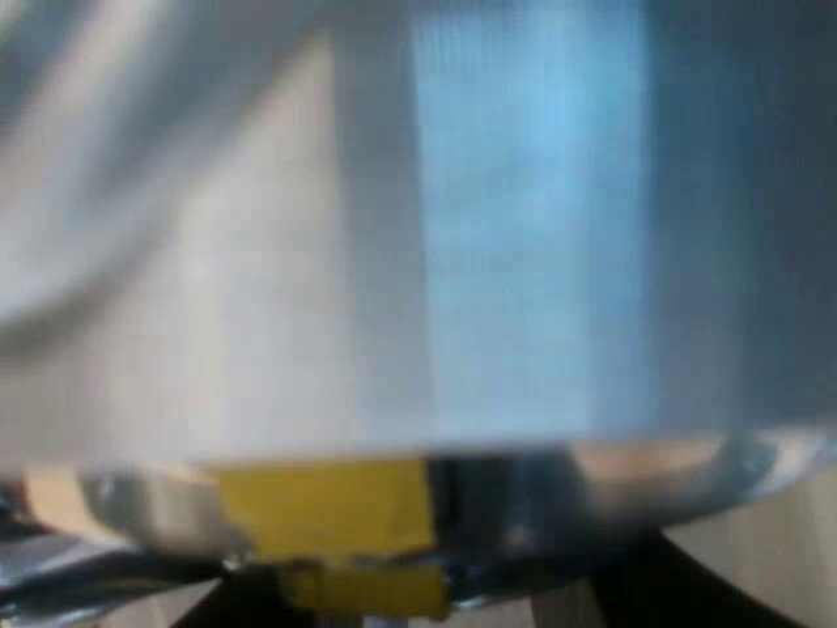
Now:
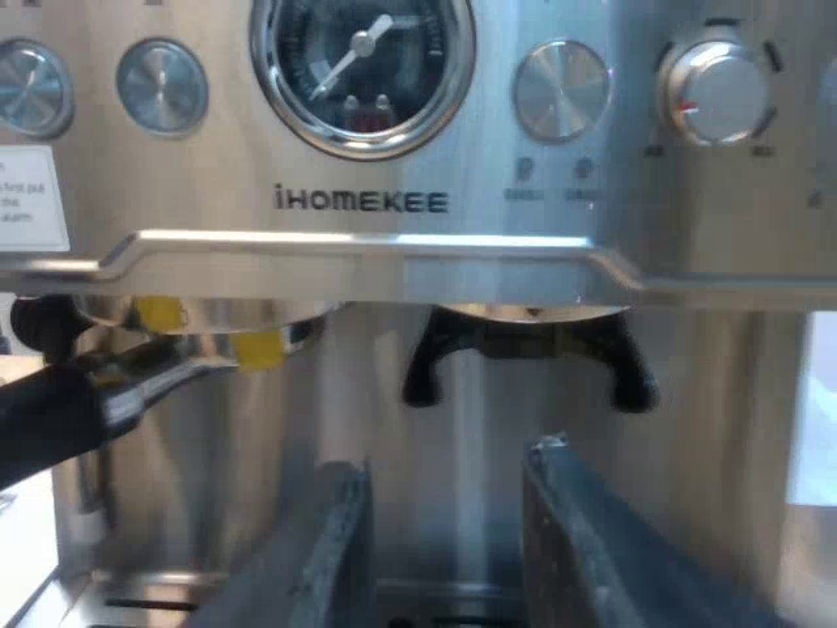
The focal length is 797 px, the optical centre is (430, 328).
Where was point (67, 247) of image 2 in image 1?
out of view
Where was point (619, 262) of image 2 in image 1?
out of view
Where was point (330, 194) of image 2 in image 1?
out of view
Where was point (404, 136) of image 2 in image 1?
out of view
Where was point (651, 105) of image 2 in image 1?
out of view
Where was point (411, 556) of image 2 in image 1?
out of view
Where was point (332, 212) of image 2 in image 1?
out of view
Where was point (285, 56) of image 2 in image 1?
out of view
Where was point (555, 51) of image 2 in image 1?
out of view
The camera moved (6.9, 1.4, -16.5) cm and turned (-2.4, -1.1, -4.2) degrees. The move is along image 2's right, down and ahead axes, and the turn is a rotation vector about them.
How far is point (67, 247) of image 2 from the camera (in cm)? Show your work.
Match in image 1: out of view, so can't triangulate
Depth: about 19.2 cm
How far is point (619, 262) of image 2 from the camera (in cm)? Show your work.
Match in image 1: out of view, so can't triangulate
Depth: about 18.4 cm
